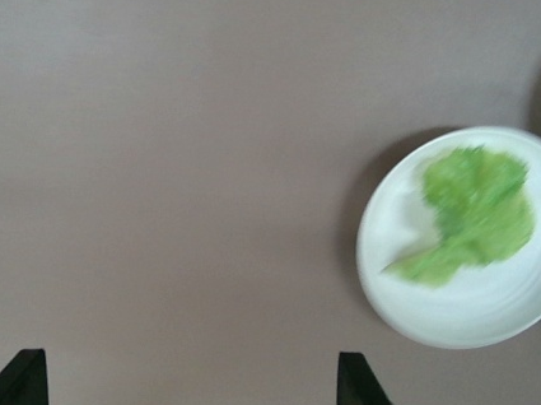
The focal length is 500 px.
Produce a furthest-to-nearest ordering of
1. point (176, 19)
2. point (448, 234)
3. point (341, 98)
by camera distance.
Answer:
1. point (448, 234)
2. point (341, 98)
3. point (176, 19)

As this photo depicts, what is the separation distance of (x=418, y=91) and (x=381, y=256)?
0.17 m

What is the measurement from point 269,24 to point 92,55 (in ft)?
0.56

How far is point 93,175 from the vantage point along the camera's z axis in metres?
0.48

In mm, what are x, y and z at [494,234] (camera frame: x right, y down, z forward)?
(226, 33, 524)

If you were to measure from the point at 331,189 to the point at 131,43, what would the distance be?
24.3cm

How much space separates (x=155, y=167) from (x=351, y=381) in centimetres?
38.7

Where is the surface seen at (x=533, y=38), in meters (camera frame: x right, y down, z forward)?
(0.251, -0.157, 0.493)

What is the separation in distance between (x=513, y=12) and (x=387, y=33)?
0.12m

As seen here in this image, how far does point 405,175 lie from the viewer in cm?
50.1

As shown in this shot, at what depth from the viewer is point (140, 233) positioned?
50.2cm

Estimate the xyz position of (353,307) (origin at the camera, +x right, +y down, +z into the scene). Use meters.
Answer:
(0.087, 0.113, 0.543)

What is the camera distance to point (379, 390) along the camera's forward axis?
13.0cm

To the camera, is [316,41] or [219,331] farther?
[219,331]

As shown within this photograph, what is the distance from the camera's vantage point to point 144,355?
21.09 inches

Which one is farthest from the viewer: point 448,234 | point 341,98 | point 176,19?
point 448,234

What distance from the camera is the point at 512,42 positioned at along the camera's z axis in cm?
49.1

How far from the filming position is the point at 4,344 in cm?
51.9

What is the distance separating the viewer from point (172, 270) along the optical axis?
0.52 meters

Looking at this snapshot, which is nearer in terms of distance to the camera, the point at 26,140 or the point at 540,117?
the point at 26,140

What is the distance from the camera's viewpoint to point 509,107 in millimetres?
507

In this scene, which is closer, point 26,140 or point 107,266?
point 26,140

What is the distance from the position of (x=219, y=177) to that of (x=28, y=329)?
269 millimetres
